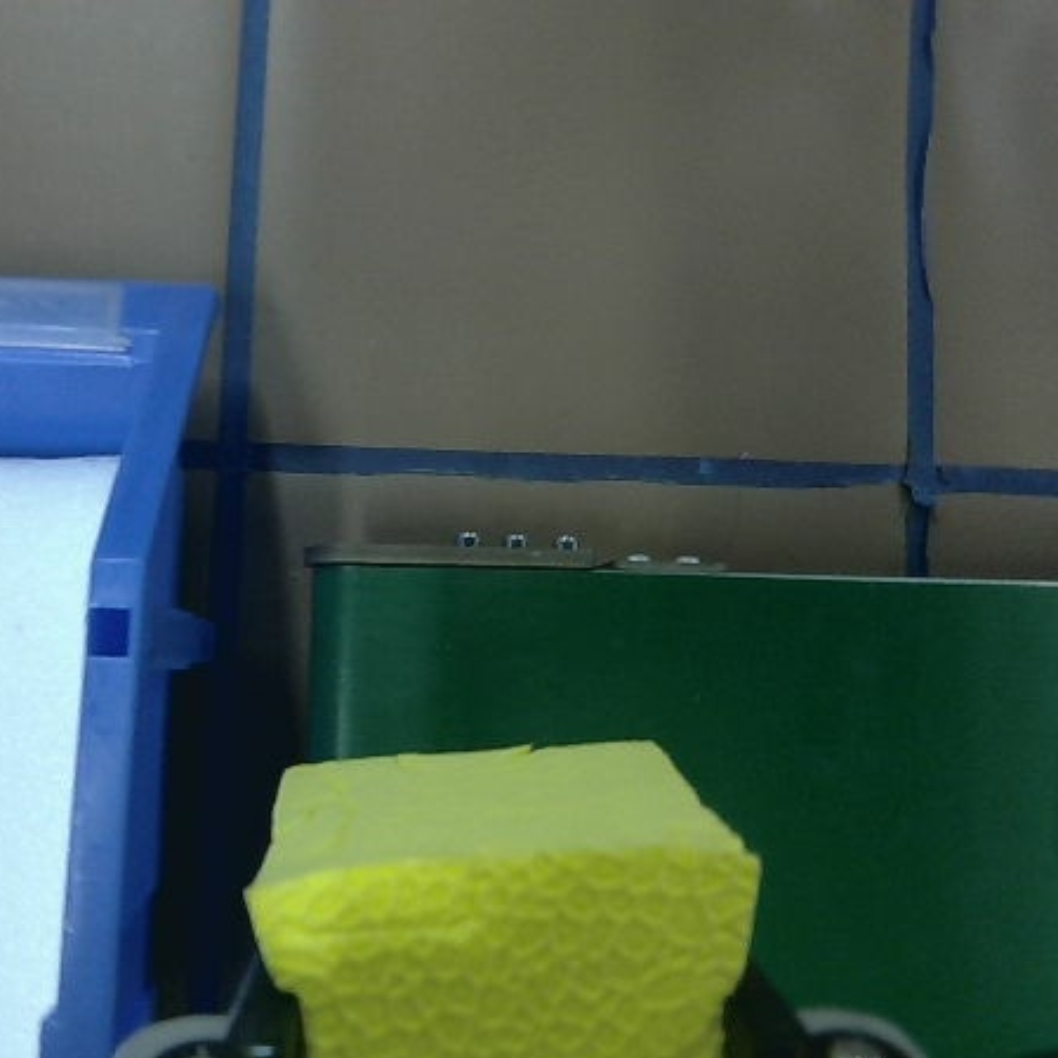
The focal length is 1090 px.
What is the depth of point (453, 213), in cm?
37.9
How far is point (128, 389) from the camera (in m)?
0.316
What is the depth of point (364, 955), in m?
0.122
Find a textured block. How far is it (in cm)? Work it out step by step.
Location: (505, 931)
Edge pixels: (255, 936), (752, 936)
Span in the image = 752 - 255 = 497 px
Actual span ≈ 5.6 cm
Distance from the camera = focal length * actual span / span in the image = 1090 * 5.6 / 497 = 12.3 cm
